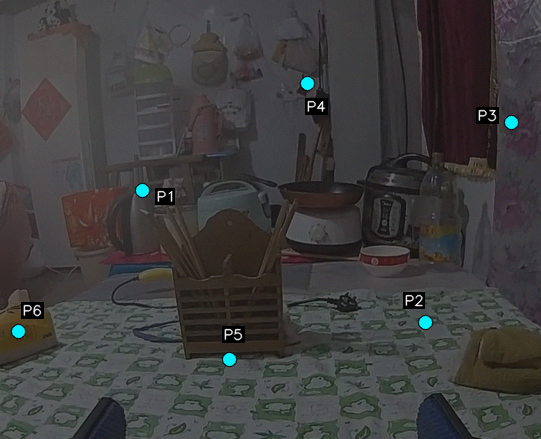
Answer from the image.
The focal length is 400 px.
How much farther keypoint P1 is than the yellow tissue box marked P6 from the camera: 81.0 centimetres.
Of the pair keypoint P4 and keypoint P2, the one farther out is keypoint P4.
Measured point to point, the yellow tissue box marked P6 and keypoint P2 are 65.3 centimetres apart.
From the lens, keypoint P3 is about 71.6 centimetres away.
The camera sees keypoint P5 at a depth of 52.7 centimetres.
